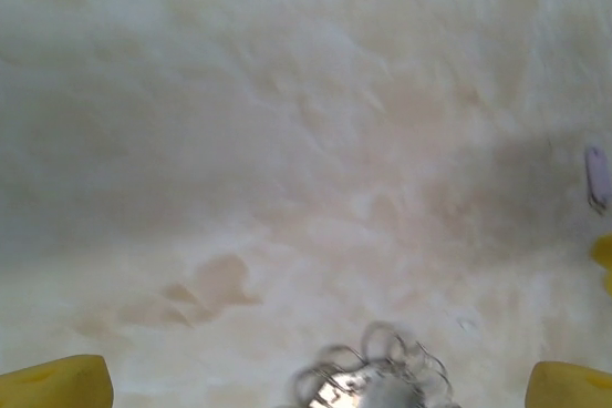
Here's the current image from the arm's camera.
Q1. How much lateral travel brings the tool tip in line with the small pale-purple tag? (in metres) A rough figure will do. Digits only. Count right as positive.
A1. +0.23

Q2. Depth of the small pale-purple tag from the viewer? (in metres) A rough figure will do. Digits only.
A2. 0.36

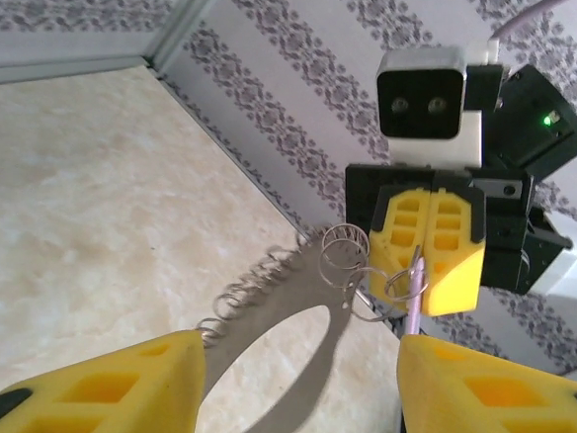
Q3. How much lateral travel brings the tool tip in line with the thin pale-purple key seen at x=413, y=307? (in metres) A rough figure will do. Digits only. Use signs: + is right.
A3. +0.05

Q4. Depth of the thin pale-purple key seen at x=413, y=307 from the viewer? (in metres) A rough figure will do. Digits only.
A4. 0.16

